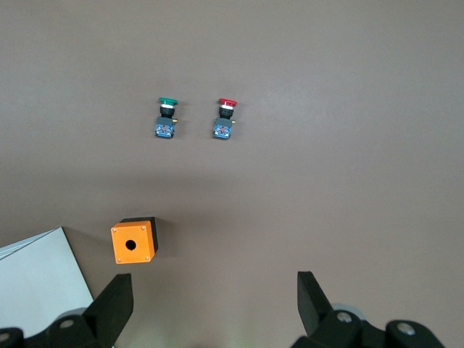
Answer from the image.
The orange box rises 6.3 cm from the tabletop.
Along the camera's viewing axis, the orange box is 56.5 cm out.
